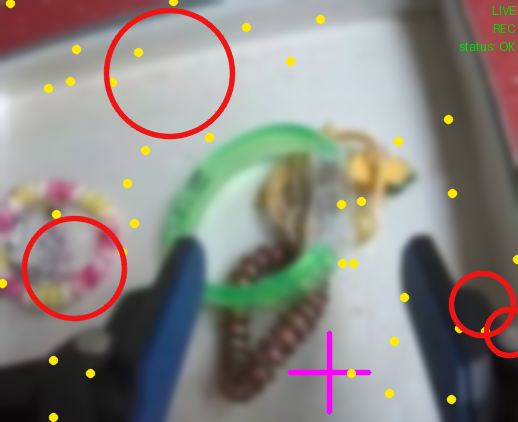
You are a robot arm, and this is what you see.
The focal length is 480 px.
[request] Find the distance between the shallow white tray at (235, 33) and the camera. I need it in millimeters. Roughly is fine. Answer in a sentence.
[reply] The shallow white tray at (235, 33) sits 241 mm from the camera.
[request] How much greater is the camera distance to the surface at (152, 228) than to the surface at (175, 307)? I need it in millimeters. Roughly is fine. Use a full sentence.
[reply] The distance from the camera to the surface at (152, 228) minus the distance to the surface at (175, 307) comes out to 112 mm.
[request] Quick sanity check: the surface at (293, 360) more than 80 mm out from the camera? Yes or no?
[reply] yes
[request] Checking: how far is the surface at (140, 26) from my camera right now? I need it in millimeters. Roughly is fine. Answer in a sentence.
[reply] The distance from the camera to the surface at (140, 26) is 240 mm.
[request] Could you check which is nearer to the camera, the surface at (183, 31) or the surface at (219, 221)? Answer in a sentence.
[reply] Of the surface at (183, 31) and the surface at (219, 221), the lower depth value goes to the surface at (219, 221).
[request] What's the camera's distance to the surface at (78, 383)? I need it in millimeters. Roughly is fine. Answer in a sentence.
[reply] From the viewpoint of this photo, the surface at (78, 383) is 74 mm away.
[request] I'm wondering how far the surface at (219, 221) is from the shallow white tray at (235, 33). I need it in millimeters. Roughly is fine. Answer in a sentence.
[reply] The distance of the shallow white tray at (235, 33) from the surface at (219, 221) is about 104 mm.
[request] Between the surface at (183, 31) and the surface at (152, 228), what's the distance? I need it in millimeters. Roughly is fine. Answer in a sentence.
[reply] A string stretched from the surface at (183, 31) to the surface at (152, 228) would measure 107 mm.
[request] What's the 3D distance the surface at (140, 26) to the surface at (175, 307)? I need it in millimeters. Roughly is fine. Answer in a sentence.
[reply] The vector from the surface at (140, 26) to the surface at (175, 307) has a length of 189 mm.
